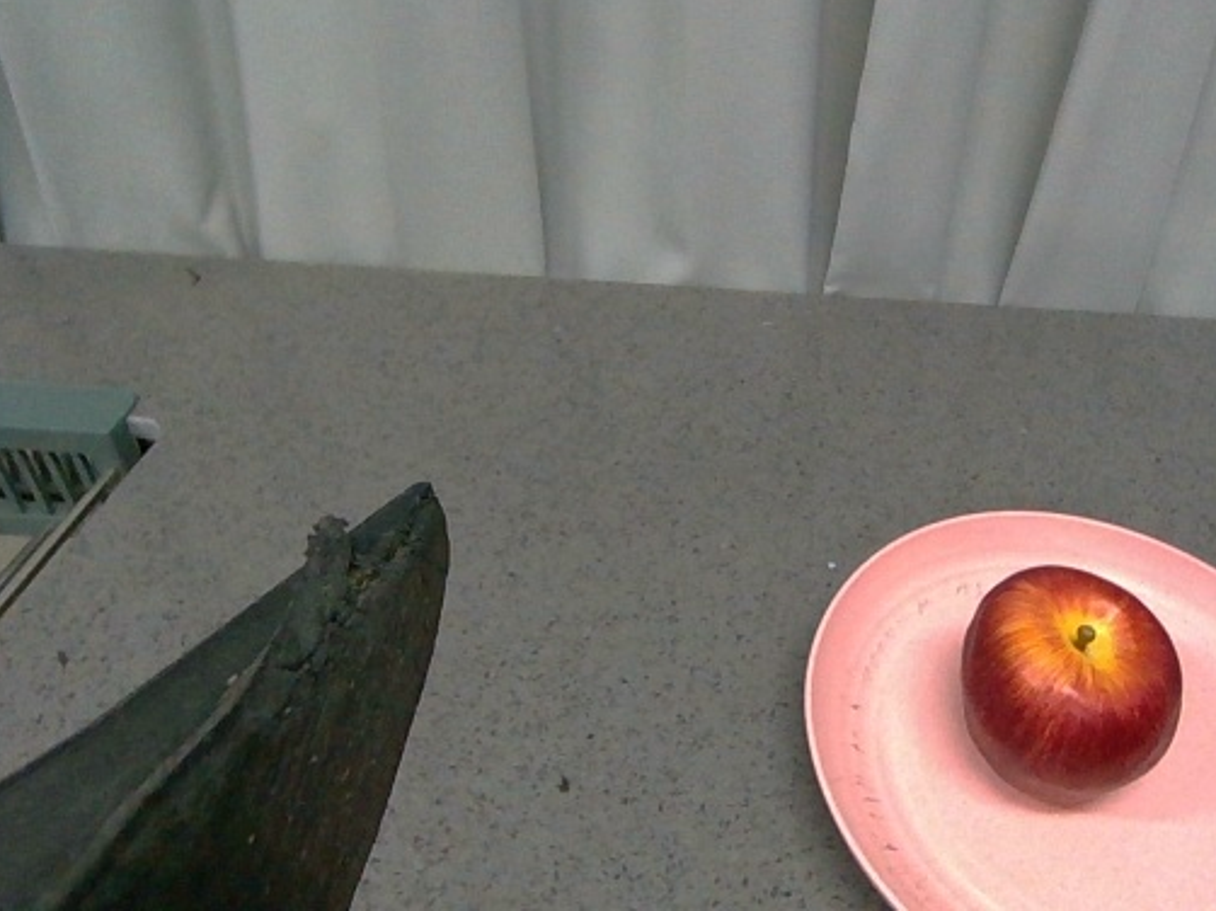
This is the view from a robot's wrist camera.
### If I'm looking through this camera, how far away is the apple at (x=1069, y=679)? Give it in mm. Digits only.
338

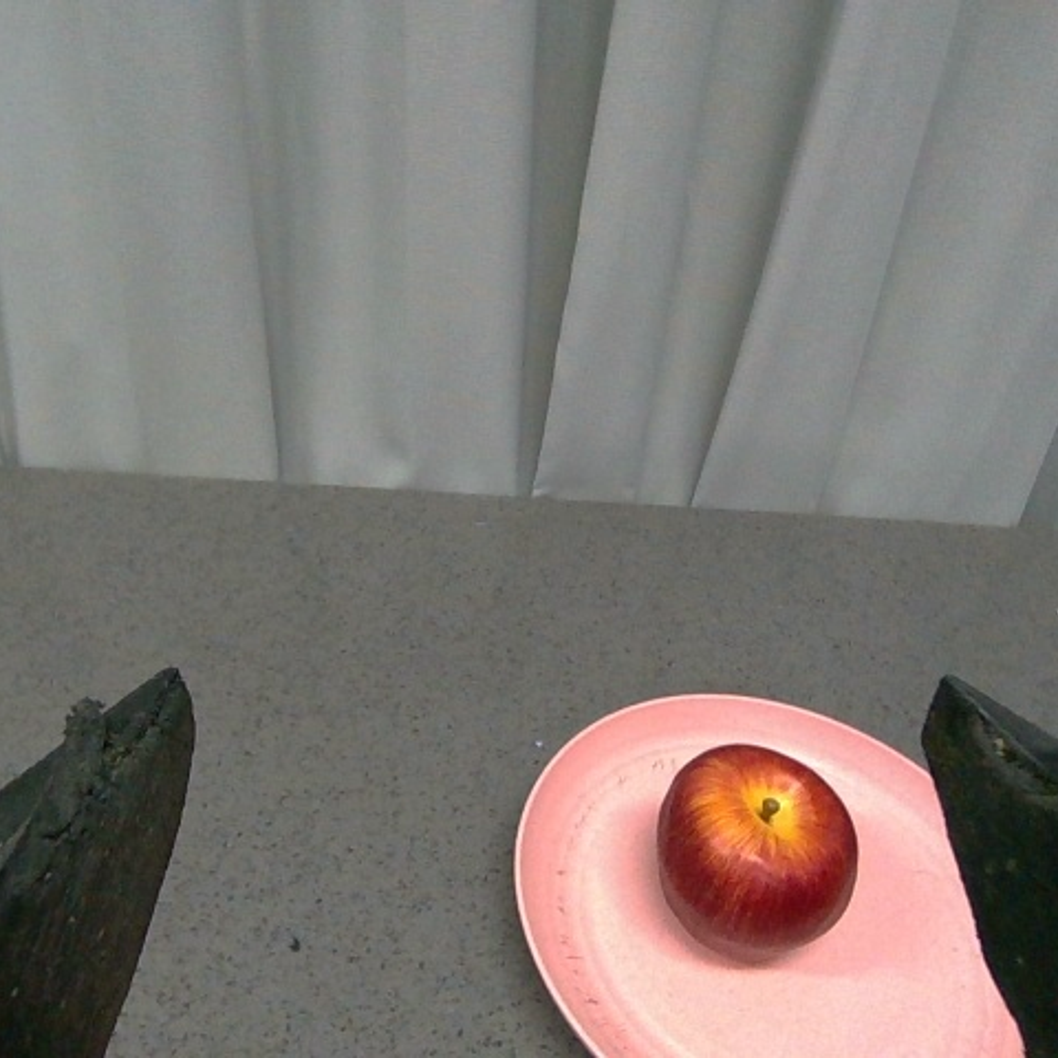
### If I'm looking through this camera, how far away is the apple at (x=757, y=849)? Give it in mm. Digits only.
337

